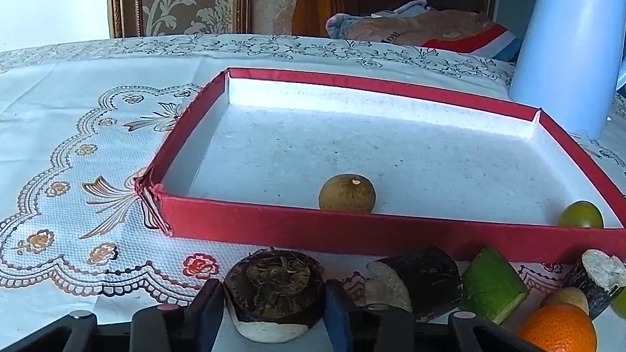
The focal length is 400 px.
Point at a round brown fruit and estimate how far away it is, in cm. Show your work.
Pixel: (343, 192)
Edges: (320, 191), (375, 194)
Apparent size = √((375 − 320)² + (194 − 191)²) = 55 px
Actual size ≈ 3.0 cm
Distance = focal length × actual size ÷ apparent size = 400 × 3.0 ÷ 55 = 21.8 cm
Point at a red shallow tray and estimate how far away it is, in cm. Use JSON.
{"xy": [310, 228], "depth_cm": 19.2}
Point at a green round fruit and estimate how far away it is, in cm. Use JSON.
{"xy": [582, 214], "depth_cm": 19.4}
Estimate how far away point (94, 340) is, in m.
0.085
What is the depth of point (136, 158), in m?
0.276
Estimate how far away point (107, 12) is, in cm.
75.8
